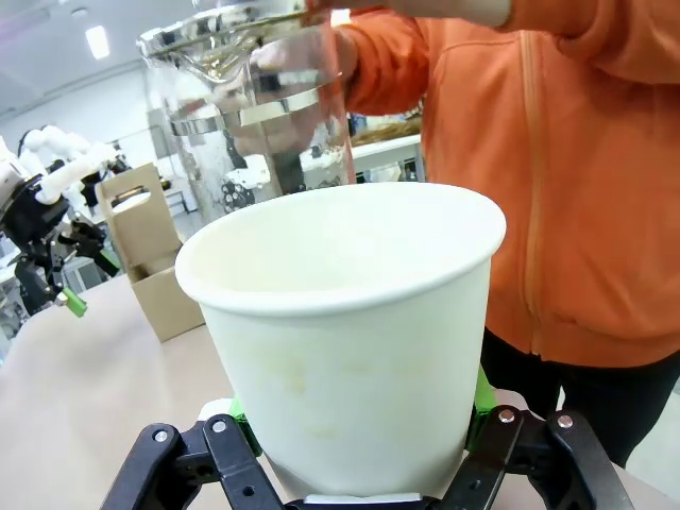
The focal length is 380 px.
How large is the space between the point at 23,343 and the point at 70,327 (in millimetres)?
128

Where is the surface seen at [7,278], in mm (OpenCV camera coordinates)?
(-1795, 88, 1533)

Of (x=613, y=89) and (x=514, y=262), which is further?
(x=514, y=262)

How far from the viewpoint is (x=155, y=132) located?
213.82 inches

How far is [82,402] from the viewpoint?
37.6 cm

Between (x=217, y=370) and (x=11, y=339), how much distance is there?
2.206m

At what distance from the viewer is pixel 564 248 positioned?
28.2 cm

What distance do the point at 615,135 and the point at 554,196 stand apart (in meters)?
0.074

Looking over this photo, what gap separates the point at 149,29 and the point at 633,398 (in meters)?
5.138

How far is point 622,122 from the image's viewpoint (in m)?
0.215

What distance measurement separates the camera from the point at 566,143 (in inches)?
9.90

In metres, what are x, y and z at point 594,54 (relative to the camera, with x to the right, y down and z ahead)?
(0.163, -0.133, 0.183)

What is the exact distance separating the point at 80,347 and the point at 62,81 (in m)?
5.780

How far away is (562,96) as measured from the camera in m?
0.239

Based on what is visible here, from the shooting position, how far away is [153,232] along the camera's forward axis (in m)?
0.520

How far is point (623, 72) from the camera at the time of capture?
0.177 metres

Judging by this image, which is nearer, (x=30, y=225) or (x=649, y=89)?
(x=649, y=89)

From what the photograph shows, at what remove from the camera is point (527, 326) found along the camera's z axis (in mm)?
355

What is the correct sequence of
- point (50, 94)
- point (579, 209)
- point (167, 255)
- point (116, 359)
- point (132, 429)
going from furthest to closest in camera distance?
1. point (50, 94)
2. point (167, 255)
3. point (116, 359)
4. point (132, 429)
5. point (579, 209)

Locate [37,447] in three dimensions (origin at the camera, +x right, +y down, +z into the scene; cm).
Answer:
(-34.0, 20.8, 30.1)

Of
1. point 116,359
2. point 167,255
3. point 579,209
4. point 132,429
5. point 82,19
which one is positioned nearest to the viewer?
point 579,209

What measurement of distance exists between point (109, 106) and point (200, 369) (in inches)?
245.54
